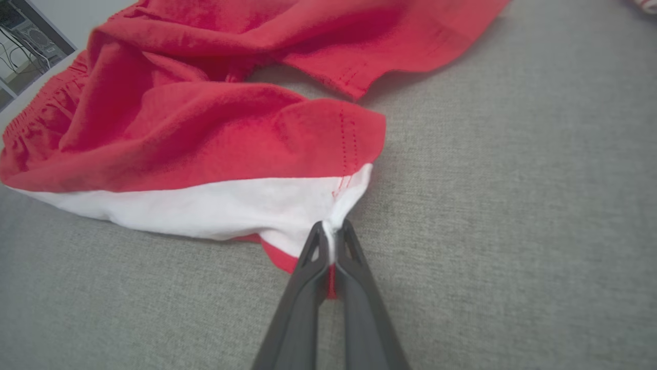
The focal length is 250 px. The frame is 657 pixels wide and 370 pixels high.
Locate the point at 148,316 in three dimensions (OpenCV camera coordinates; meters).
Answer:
(-0.080, 0.060, 0.111)

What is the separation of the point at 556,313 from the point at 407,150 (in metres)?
0.075

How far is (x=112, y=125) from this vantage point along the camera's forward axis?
0.522 feet

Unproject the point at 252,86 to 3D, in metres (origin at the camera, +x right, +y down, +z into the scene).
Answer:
(-0.035, -0.046, 0.117)

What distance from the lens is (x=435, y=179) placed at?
10.2 cm

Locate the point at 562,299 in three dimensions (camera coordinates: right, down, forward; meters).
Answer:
(0.072, 0.035, 0.073)

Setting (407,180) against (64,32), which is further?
(64,32)

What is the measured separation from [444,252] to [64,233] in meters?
0.223

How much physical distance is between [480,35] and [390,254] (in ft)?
0.448

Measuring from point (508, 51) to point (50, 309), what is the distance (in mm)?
286

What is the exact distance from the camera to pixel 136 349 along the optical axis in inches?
4.17

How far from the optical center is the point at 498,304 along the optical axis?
3.03 inches

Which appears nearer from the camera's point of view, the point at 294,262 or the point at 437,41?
the point at 294,262

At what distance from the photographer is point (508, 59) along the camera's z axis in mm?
125

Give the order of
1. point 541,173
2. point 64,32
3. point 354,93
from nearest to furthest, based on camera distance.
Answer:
point 541,173
point 354,93
point 64,32

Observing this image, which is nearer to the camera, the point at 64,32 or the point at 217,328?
the point at 217,328

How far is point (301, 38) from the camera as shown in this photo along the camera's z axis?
0.143 m

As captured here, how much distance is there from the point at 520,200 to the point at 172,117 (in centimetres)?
15.1

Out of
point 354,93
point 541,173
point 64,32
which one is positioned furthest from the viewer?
point 64,32

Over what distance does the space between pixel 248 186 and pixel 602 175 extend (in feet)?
0.461

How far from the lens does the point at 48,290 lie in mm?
138

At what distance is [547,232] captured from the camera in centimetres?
8.2

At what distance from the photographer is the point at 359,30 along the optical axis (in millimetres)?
142
